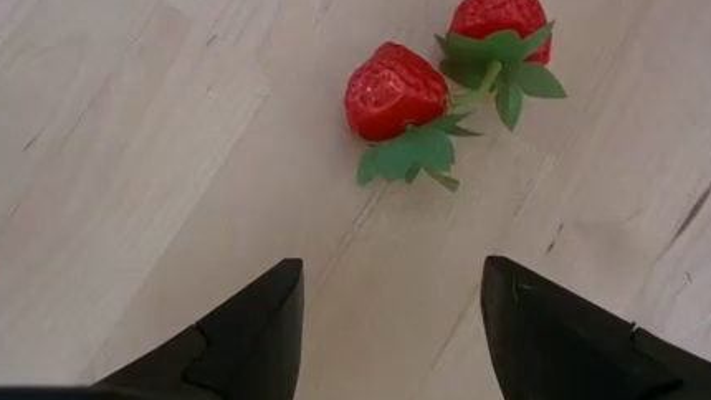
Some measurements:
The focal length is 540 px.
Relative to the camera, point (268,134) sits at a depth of 0.172 m.
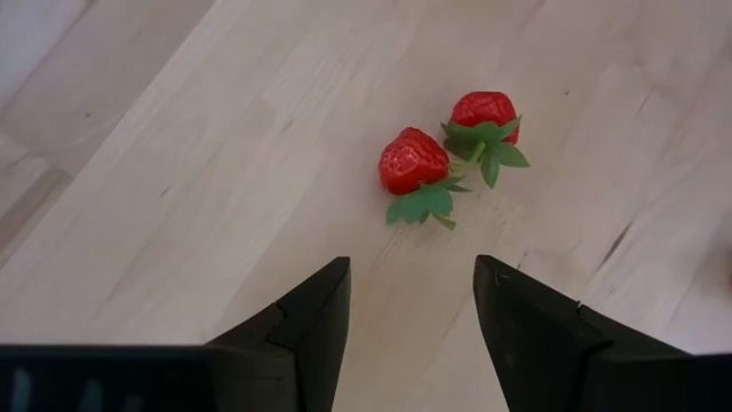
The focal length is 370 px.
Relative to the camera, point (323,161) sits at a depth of 0.178 m.
